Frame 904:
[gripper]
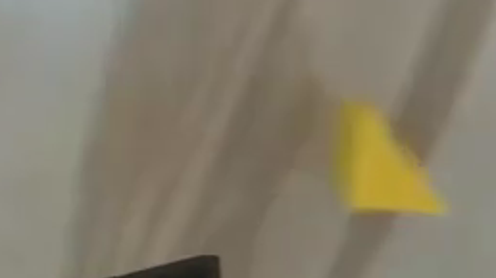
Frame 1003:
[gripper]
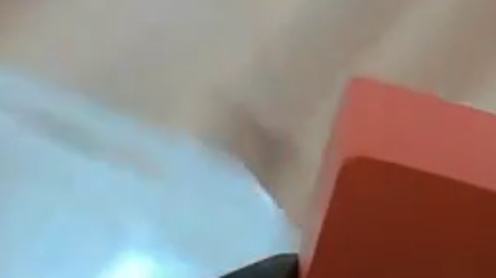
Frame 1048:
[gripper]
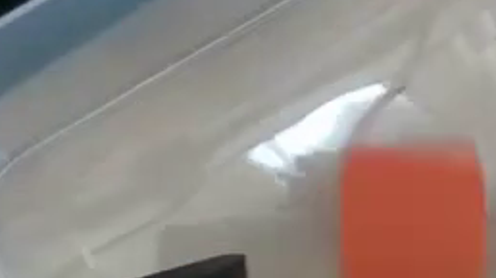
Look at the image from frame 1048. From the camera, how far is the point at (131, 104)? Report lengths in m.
Around 0.174 meters.

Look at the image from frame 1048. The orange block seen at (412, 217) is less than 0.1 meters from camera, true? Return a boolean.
false

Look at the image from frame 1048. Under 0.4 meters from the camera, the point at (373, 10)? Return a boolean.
true

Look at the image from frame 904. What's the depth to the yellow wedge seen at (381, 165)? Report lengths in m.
0.172 meters or so.

